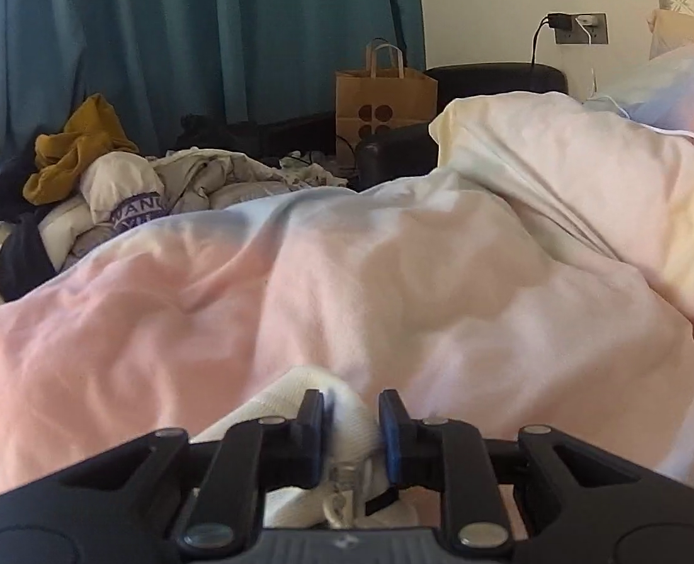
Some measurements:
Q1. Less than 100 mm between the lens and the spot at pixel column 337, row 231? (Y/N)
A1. N

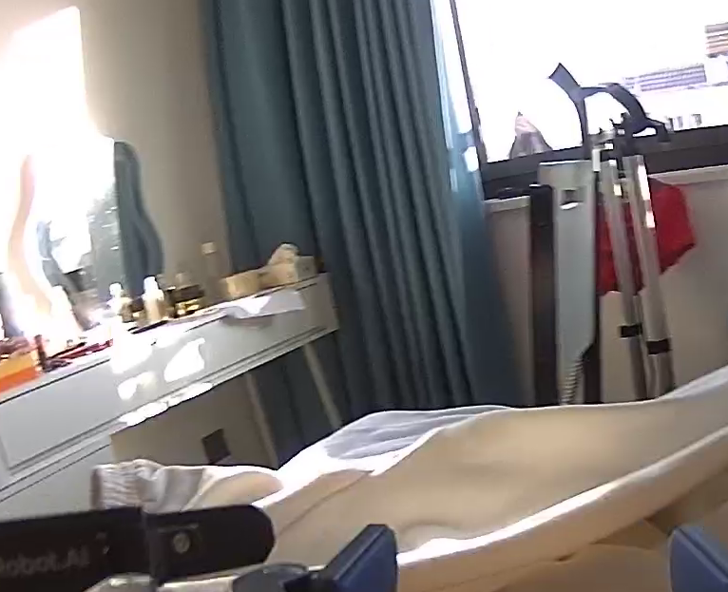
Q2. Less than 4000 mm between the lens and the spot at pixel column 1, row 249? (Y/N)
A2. Y

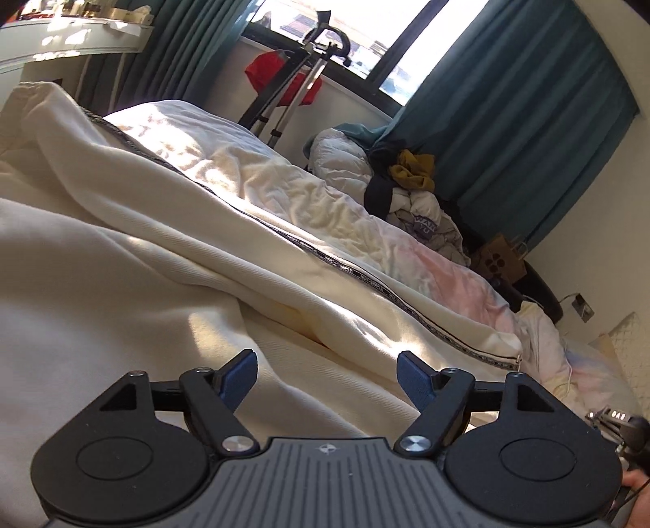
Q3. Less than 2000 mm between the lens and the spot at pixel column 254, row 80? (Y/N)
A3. Y

